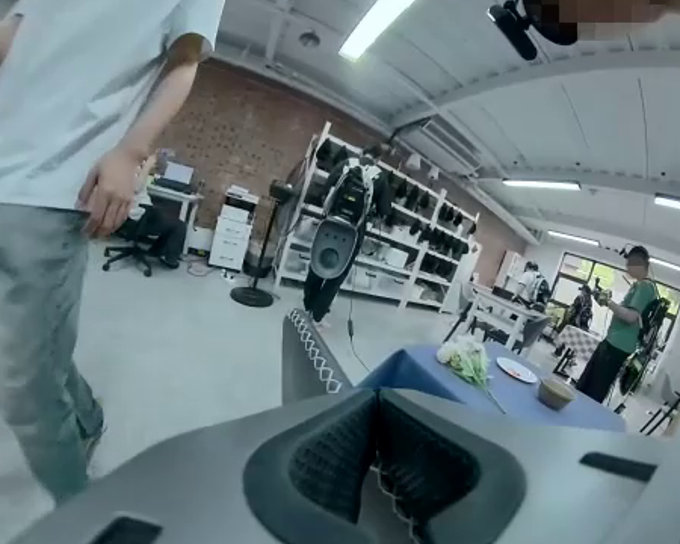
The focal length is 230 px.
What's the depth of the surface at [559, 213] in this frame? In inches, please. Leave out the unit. 141.9
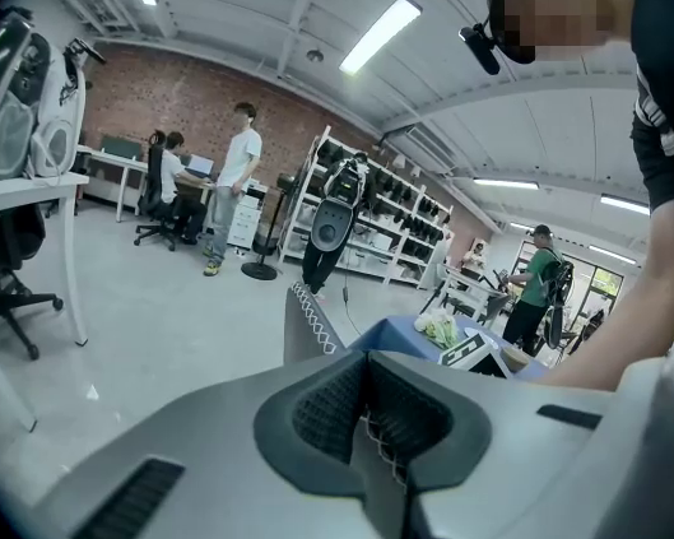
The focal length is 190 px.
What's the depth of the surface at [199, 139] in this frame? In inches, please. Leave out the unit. 90.5
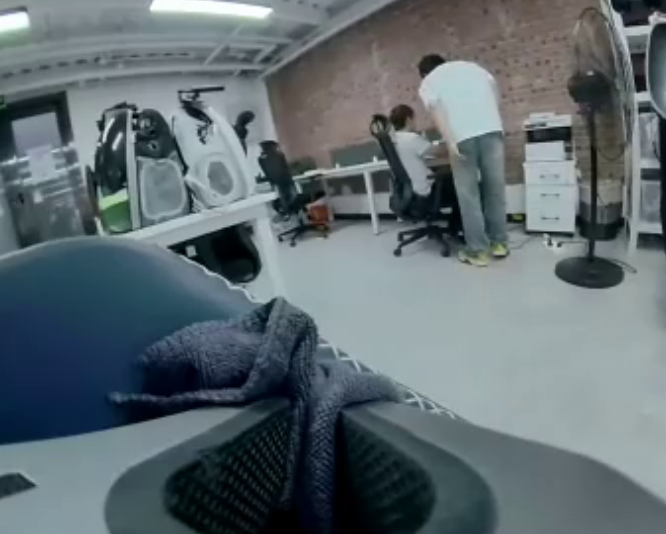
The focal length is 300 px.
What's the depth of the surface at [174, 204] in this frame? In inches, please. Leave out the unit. 34.9
